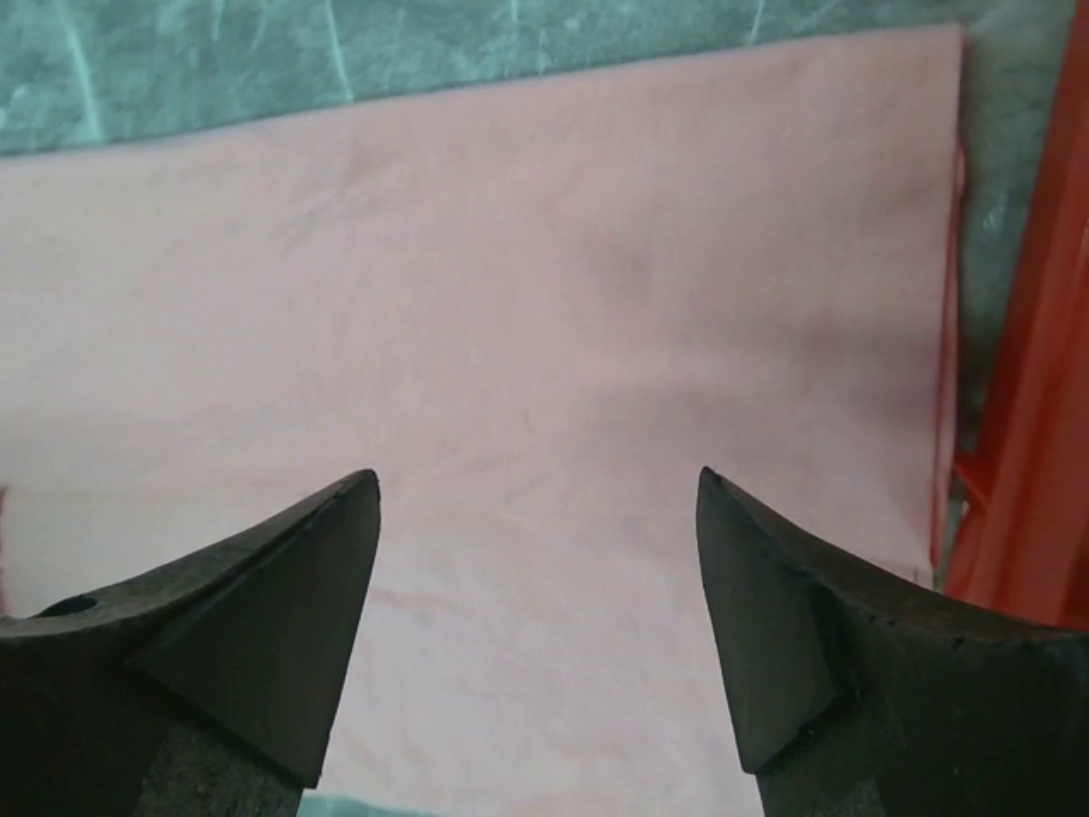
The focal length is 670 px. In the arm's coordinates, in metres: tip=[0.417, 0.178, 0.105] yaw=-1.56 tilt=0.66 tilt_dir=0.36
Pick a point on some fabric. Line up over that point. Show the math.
Fabric: at (538, 298)
Spot straight below the gripper: (612, 393)
Offset right in the picture ≈ -0.027 m
Offset up in the picture ≈ 0.032 m
Picture right, in the arm's axes = (cos(yaw), sin(yaw)) = (cos(-1.56), sin(-1.56)) = (0.011, -1.000)
Picture up, in the arm's axes = (-sin(yaw), cos(yaw)) = (1.000, 0.011)
Move = offset right · picture right + offset up · picture up = -0.027 · (0.011, -1.000) + 0.032 · (1.000, 0.011) = (0.032, 0.027) m
Goal = tip + move = (0.417, 0.178) + (0.032, 0.027) = (0.449, 0.205) m
Distance to move = √(0.032² + 0.027²) = 0.042 m
Lined up before moving (within 0.02 m)? 0.042 ≥ 0.02, so no
